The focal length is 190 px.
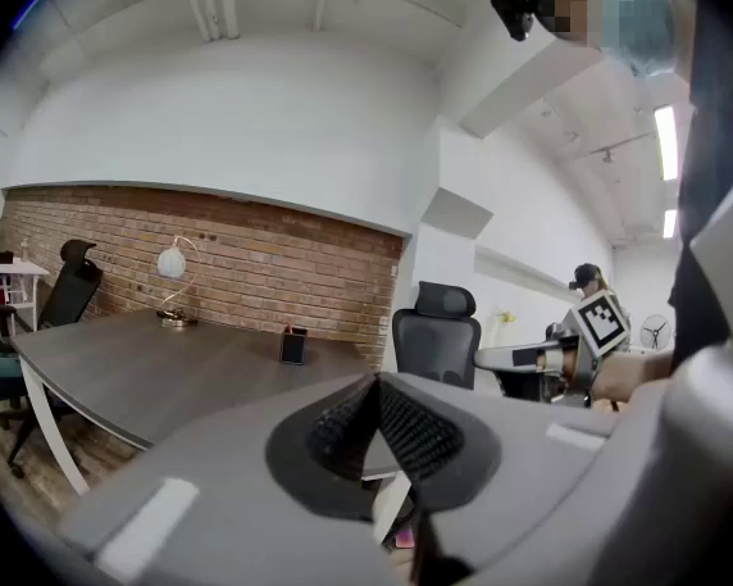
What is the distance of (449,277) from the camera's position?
102.2 centimetres

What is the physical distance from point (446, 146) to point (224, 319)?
1496 mm

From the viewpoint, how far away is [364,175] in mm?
931

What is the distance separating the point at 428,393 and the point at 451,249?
108.6 centimetres

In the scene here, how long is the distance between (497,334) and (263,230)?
70.98 inches

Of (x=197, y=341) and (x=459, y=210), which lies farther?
(x=459, y=210)

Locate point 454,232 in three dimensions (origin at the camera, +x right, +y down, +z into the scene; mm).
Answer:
(510, -347, 1028)

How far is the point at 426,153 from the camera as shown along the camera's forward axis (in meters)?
0.96

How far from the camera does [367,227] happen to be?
3.560ft

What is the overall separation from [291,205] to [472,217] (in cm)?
96.7

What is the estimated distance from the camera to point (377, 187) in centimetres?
95.5

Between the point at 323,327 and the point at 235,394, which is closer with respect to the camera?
the point at 235,394

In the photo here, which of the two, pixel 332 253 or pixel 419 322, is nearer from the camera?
pixel 419 322

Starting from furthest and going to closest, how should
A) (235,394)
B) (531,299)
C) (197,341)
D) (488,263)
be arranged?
(531,299) > (488,263) > (197,341) > (235,394)

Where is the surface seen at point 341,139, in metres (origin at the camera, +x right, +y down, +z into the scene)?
(-0.142, -0.850, 0.883)

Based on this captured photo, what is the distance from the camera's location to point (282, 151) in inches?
31.51

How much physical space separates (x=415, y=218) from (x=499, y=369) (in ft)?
3.13

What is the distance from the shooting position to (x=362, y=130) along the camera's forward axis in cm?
91.2

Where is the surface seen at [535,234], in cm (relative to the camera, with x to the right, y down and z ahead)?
(149.6, -50.5, 133.6)

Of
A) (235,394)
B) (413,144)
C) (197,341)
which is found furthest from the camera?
(413,144)

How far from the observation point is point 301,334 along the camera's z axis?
72.9 cm

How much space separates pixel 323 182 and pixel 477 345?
1.16 m

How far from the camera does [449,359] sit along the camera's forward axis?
877 millimetres
